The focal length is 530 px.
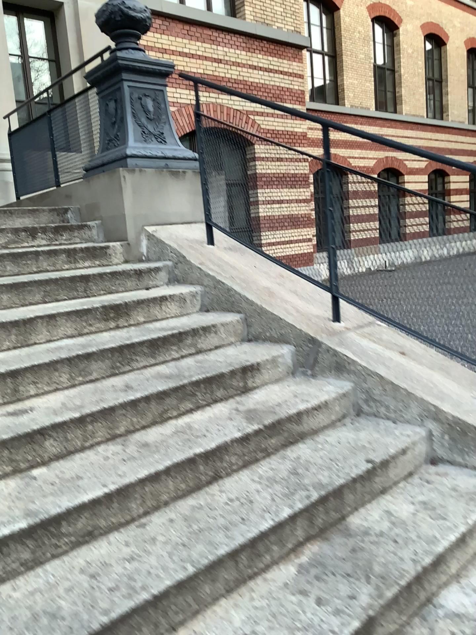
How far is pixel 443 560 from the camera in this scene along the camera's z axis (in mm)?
1651

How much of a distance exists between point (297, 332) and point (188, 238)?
1136 millimetres

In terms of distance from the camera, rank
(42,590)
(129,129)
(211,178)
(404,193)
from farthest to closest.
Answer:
(129,129), (211,178), (404,193), (42,590)

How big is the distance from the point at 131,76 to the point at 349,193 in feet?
6.22

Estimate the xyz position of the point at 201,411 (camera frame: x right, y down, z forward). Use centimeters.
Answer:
(-15, 41, 212)

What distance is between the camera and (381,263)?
250 cm

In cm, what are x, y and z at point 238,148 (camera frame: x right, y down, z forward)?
(1, -94, 307)

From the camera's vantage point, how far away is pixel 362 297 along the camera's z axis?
2598 mm

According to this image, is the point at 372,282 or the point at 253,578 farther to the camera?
the point at 372,282

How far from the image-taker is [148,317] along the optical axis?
272 centimetres

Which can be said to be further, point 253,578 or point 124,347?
point 124,347

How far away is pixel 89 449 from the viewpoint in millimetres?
1857

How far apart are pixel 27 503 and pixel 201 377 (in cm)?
86

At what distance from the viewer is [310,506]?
5.72 feet

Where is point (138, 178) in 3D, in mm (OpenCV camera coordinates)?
(-640, -861, 3432)

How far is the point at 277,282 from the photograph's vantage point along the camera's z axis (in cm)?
299

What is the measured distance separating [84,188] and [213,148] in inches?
41.5

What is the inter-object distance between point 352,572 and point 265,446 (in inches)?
23.0

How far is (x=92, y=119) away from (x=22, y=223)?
1445mm

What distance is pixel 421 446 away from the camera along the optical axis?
2080 millimetres

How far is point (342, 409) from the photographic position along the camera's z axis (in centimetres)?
227

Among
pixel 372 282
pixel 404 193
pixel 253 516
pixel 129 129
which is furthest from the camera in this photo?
pixel 129 129
